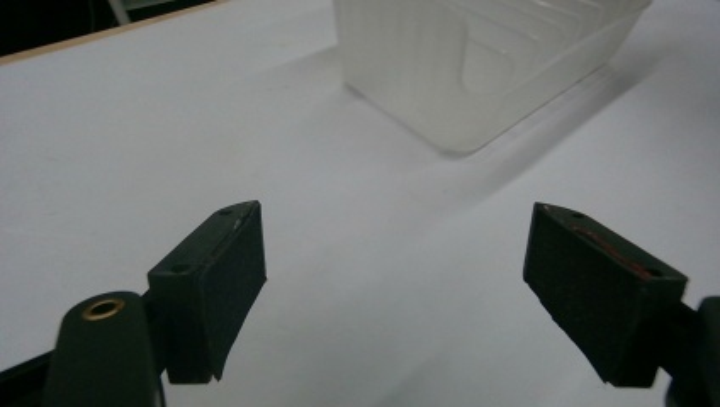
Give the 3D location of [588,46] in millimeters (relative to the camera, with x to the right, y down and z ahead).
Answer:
(161, -112, 259)

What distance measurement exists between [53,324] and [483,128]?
24.6cm

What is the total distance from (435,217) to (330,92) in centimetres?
14.0

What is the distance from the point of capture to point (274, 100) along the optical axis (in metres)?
0.28

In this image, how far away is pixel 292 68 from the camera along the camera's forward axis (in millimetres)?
311

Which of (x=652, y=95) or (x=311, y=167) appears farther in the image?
(x=652, y=95)

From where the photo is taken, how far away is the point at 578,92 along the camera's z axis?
0.961ft

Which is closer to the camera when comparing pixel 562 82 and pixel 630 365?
pixel 630 365

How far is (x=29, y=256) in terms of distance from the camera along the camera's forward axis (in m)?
0.19

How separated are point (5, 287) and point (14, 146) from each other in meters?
0.12

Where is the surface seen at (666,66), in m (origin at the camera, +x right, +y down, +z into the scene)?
(0.267, -0.120, 0.319)

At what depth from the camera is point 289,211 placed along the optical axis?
0.700ft

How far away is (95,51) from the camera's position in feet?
1.08

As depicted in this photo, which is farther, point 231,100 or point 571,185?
point 231,100

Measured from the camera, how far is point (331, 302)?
6.99 inches

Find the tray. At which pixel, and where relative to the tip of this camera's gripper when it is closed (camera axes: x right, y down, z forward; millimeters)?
(484, 68), offset (65, -88, 106)

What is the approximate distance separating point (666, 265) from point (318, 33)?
1.134ft

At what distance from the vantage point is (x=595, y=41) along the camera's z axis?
261 millimetres
